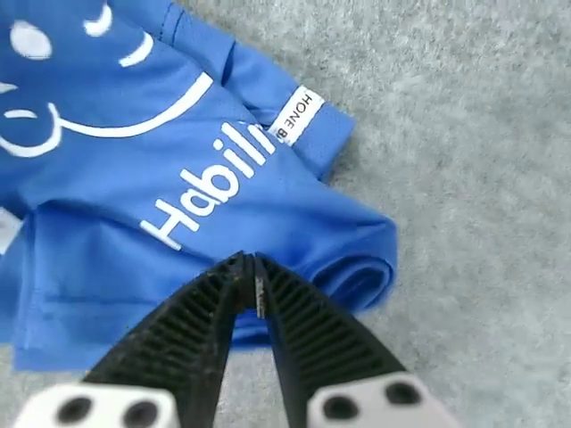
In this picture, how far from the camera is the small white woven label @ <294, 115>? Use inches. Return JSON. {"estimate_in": 5.9}
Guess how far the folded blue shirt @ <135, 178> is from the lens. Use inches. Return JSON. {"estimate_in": 5.7}
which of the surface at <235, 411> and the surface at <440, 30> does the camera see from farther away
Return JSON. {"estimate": "surface at <235, 411>"}
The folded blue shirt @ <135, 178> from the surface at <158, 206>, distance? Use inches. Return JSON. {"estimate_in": 0.5}
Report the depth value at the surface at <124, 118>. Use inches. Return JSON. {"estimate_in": 5.7}
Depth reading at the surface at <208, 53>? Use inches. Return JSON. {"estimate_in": 5.8}
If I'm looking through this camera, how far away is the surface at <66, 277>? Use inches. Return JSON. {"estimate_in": 5.9}
